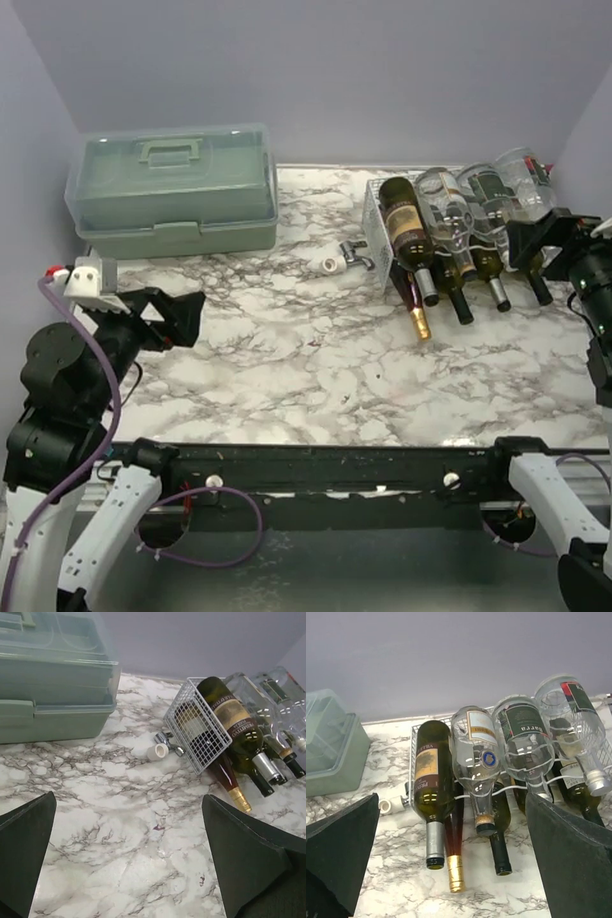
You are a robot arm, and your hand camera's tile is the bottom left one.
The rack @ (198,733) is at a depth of 25 inches.
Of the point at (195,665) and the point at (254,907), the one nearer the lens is the point at (254,907).
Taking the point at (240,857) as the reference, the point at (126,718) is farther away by 23 inches.
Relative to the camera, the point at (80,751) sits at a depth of 22 inches.
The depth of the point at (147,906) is 17 inches.
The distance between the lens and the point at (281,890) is 3 inches.
